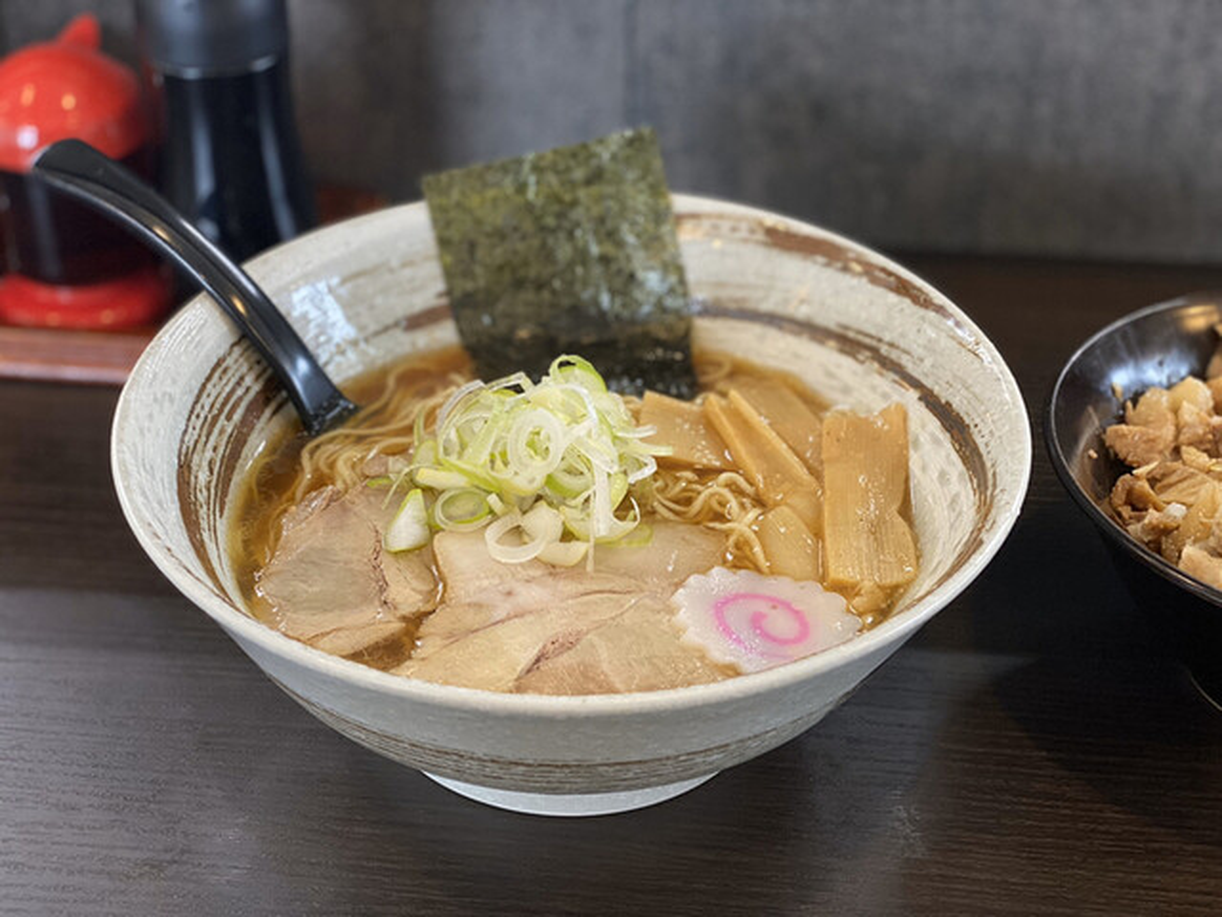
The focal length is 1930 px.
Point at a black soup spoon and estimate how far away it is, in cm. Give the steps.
Position in the image: (201, 266)
Edge pixels: (52, 144), (350, 415)
Apparent span = √((350 - 52)² + (415 - 144)²) = 403 px
Real span ≈ 10.2 cm
Distance = focal length × real span / apparent span = 1930 × 10.2 / 403 = 48.8 cm
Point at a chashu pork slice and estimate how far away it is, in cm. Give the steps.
Position in the image: (564, 618)
Edge pixels: (419, 633), (720, 556)
Apparent span = √((720 - 419)² + (633 - 556)²) = 311 px
Real span ≈ 7.1 cm
Distance = focal length × real span / apparent span = 1930 × 7.1 / 311 = 44.1 cm
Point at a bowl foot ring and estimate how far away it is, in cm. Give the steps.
Position in the image: (569, 799)
Edge pixels: (428, 776), (715, 776)
Apparent span = 715 - 428 = 287 px
Real span ≈ 6.3 cm
Distance = focal length × real span / apparent span = 1930 × 6.3 / 287 = 42.4 cm
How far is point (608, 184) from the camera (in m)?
0.559
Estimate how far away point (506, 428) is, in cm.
46.4
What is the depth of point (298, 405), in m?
0.505
